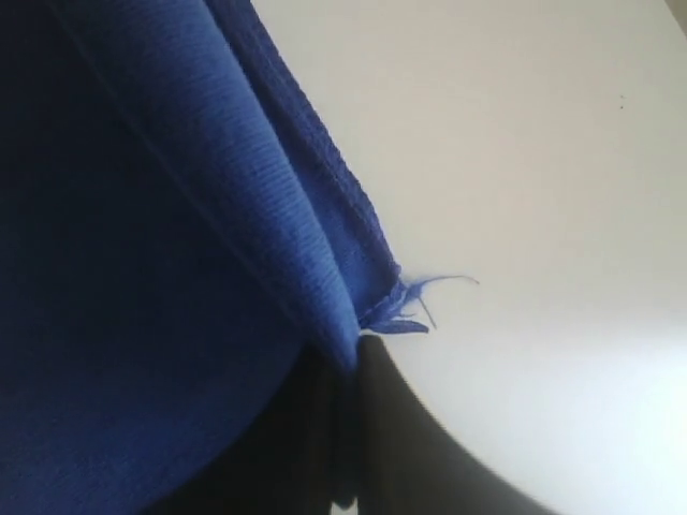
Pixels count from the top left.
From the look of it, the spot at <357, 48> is 20.9 centimetres from the camera.
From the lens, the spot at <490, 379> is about 20.3 centimetres away.
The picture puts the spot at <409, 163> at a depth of 20.8 centimetres.
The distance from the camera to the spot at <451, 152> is 21.9 centimetres.
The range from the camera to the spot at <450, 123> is 22.3 centimetres.
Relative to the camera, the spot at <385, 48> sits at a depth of 21.6 centimetres.
